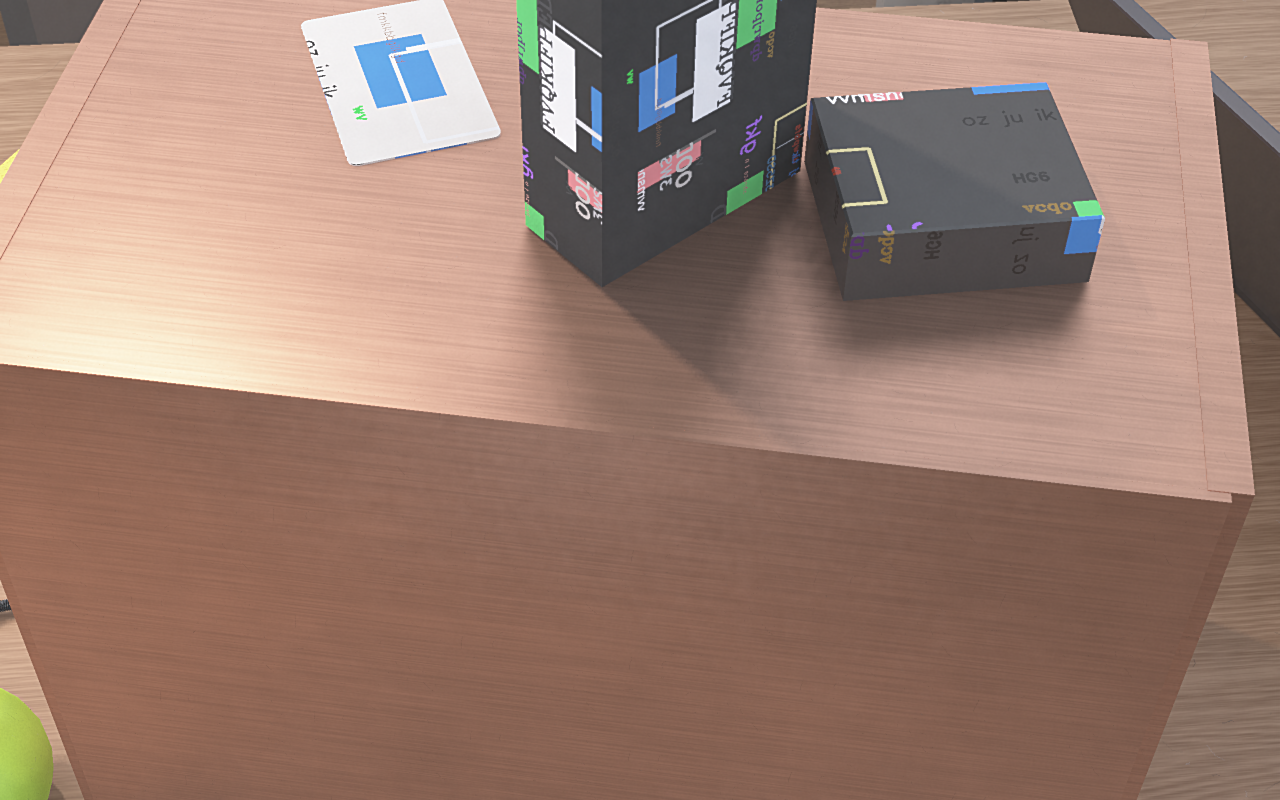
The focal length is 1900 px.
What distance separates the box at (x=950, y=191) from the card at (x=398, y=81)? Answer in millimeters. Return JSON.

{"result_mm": 206}

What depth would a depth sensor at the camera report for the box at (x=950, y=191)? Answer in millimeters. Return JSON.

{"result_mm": 600}

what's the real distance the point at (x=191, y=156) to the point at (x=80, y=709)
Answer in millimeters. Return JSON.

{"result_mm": 223}

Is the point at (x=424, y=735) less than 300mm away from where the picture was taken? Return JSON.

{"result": false}

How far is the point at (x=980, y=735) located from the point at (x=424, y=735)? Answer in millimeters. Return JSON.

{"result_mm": 204}

